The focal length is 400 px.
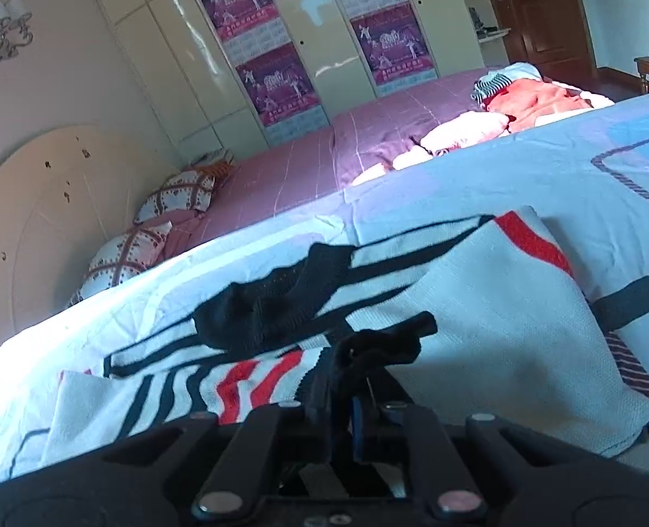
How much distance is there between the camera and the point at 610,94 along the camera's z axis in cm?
223.4

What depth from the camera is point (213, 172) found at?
6.290 feet

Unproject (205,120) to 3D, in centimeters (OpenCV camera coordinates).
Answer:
(-80.1, -96.4, 252.1)

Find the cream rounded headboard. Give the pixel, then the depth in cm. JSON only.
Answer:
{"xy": [26, 249], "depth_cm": 118.3}

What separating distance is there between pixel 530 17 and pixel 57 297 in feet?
11.752

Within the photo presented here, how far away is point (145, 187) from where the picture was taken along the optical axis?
2050 millimetres

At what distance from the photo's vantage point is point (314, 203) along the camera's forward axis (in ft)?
1.632

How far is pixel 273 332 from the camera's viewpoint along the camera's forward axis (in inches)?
12.53

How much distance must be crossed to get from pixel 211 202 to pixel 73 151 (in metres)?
0.727

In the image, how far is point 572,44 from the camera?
258.4 centimetres

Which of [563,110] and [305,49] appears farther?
[305,49]

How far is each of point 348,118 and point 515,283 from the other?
1.759m

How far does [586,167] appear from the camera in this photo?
0.322 metres

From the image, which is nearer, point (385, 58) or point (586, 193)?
point (586, 193)

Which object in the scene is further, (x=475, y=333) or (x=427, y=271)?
(x=427, y=271)

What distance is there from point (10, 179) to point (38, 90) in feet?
1.956

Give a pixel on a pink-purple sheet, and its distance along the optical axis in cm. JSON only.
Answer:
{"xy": [298, 162], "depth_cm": 173.3}

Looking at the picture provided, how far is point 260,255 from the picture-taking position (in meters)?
0.440

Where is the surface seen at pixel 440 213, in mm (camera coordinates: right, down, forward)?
(105, -47, 358)
